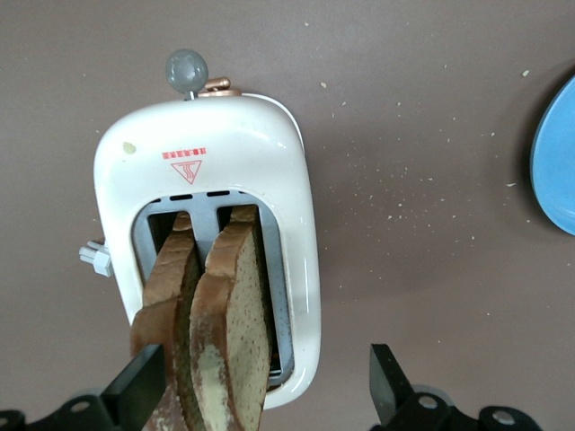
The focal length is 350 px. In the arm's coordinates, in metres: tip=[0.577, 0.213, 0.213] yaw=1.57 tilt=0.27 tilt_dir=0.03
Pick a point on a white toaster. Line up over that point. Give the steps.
White toaster: pixel (225, 145)
Spot straight below the gripper: (273, 282)
Gap right in the picture ≈ -0.023 m
Gap up in the picture ≈ 0.088 m
Picture right, in the arm's axes = (cos(yaw), sin(yaw)) = (cos(1.57), sin(1.57)) = (0.001, 1.000)
Picture up, in the arm's axes = (-sin(yaw), cos(yaw)) = (-1.000, 0.001)
Move = gap right × picture right + gap up × picture up = -0.023 × (0.001, 1.000) + 0.088 × (-1.000, 0.001) = (-0.088, -0.023) m
New position = tip + move = (0.577, 0.213) + (-0.088, -0.023) = (0.489, 0.190) m
Distance to move = √((-0.088)² + (-0.023)²) = 0.091 m
Already lined up (within 0.02 m)? 0.091 ≥ 0.02, so no
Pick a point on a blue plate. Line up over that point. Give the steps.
Blue plate: pixel (557, 161)
Spot straight below the gripper: (273, 282)
Gap right in the picture ≈ 0.289 m
Gap up in the picture ≈ 0.043 m
Picture right, in the arm's axes = (cos(yaw), sin(yaw)) = (cos(1.57), sin(1.57)) = (0.001, 1.000)
Picture up, in the arm's axes = (-sin(yaw), cos(yaw)) = (-1.000, 0.001)
Move = gap right × picture right + gap up × picture up = 0.289 × (0.001, 1.000) + 0.043 × (-1.000, 0.001) = (-0.043, 0.289) m
New position = tip + move = (0.577, 0.213) + (-0.043, 0.289) = (0.534, 0.502) m
Distance to move = √((-0.043)² + 0.289²) = 0.292 m
Already lined up (within 0.02 m)? 0.292 ≥ 0.02, so no
